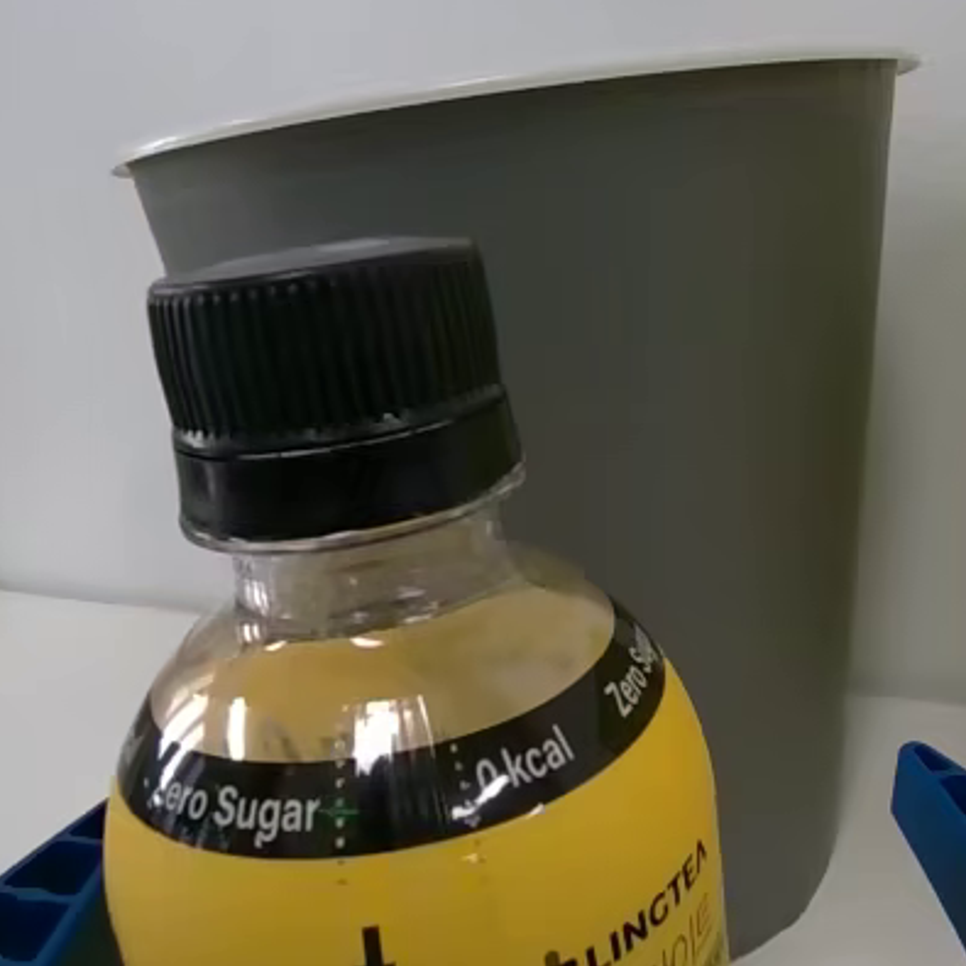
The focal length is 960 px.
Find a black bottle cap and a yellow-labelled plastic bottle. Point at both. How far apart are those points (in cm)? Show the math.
Black bottle cap: pixel (348, 385), depth ≈ 7.5 cm
Yellow-labelled plastic bottle: pixel (421, 888), depth ≈ 7.2 cm
Gap in the image plane ≈ 3.9 cm
Depth gap = 7.5 − 7.2 = 0.3 cm
Straight-line distance = √(gap in the image plane² + depth gap²) = √(3.9² + 0.3²) = 3.9 cm
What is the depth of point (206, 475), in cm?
8.0
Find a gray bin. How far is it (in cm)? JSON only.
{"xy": [685, 319], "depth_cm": 19.2}
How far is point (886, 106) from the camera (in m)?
0.210
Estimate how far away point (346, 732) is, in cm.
7.8
